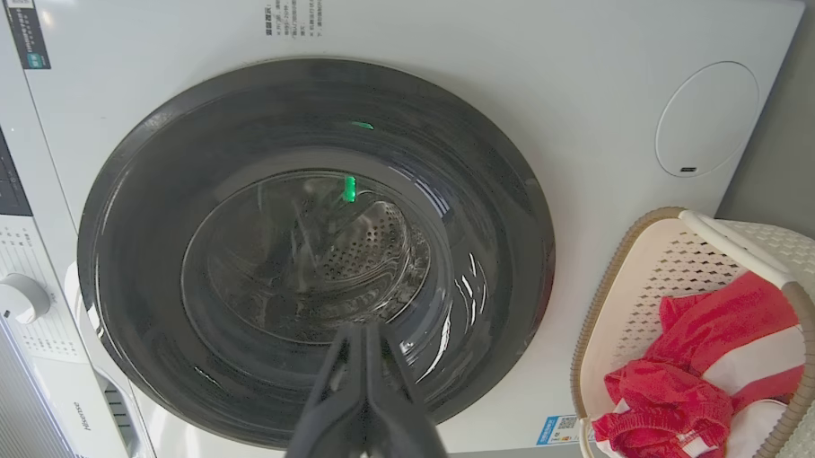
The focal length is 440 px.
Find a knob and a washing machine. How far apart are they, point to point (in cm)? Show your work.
Knob: at (22, 301), depth ≈ 45.7 cm
Washing machine: at (266, 154), depth ≈ 38.1 cm
Difference across the image ≈ 30.3 cm
Depth difference = 45.7 − 38.1 = 7.6 cm
Total distance = √(difference across the image² + depth difference²) = √(30.3² + 7.6²) = 31.2 cm
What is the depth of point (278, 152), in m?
0.380
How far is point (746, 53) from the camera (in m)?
0.368
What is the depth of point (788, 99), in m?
0.396
